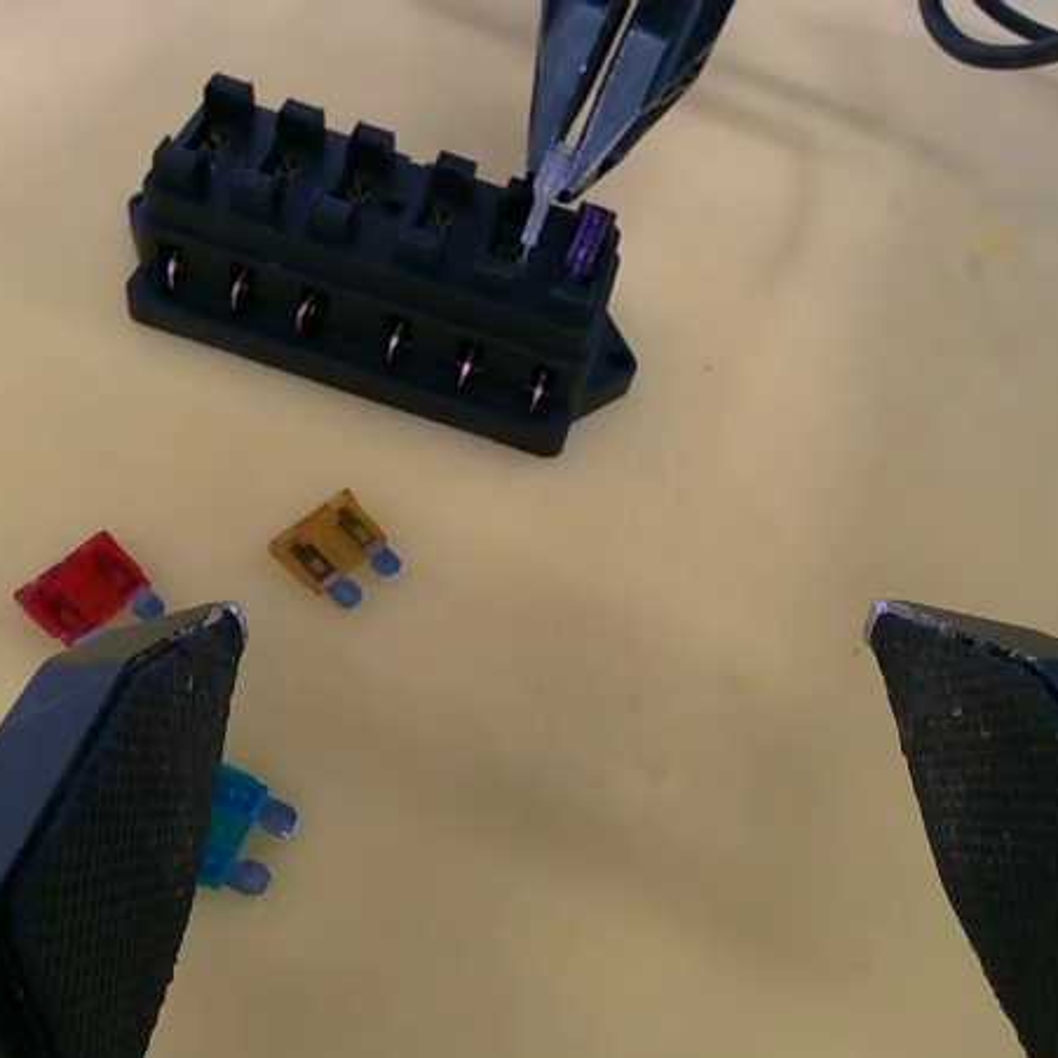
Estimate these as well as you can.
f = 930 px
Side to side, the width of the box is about five centimetres.
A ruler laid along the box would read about ten centimetres.
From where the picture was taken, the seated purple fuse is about seventeen centimetres away.
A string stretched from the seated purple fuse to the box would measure four centimetres.
